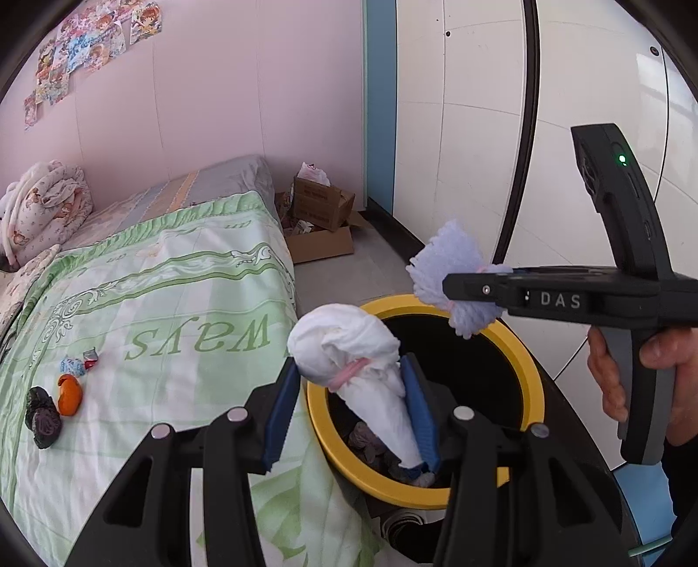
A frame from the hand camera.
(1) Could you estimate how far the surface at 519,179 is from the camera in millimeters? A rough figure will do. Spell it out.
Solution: Five hundred eighty-two millimetres.
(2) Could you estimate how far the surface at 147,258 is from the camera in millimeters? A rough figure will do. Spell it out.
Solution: Four hundred seventy-six millimetres.
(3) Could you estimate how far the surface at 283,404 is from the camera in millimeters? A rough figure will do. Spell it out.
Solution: Eighty-eight millimetres.
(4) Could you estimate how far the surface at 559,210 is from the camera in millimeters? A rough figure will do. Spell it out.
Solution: Four hundred ninety millimetres.
